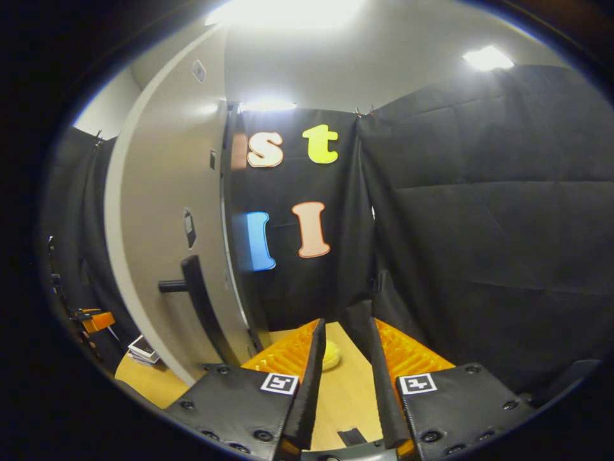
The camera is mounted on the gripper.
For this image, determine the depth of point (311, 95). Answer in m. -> 1.101m
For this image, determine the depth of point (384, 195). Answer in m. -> 0.904m
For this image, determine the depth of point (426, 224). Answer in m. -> 0.666m
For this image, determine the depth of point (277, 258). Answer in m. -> 0.984m
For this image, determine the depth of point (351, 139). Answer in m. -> 1.074m
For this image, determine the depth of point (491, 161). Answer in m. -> 0.406m
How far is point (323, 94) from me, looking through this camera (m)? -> 1.109m
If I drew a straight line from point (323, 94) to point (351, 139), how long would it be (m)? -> 0.475m
